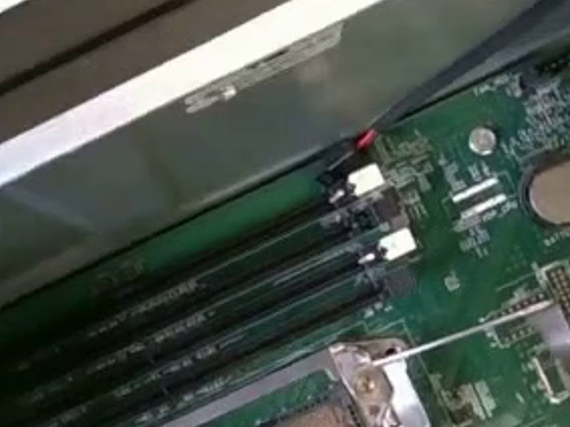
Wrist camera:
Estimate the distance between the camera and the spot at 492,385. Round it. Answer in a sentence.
It's 24 cm away.

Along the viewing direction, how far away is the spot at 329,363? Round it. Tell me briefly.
Roughly 24 cm from the viewpoint.

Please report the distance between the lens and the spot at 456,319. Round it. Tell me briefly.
25 cm, roughly.

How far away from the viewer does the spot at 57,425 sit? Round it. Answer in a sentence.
The camera is 24 cm from the spot at 57,425.

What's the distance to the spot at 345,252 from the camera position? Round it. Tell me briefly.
About 25 cm from the camera.

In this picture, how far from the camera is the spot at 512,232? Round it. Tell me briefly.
Maybe 25 cm.

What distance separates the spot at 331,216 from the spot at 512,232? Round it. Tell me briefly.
Roughly 6 cm.

